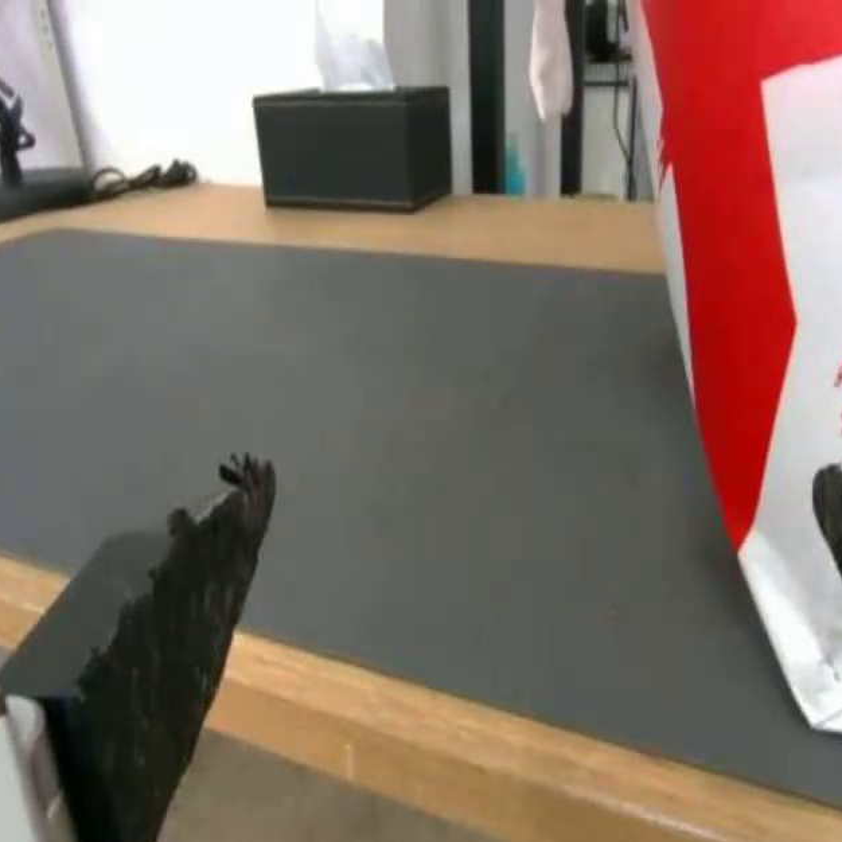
1. wondering how long the black tissue box @ x=339, y=149 is
I need it in meters. Roughly is fine. Answer in JSON.
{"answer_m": 0.23}
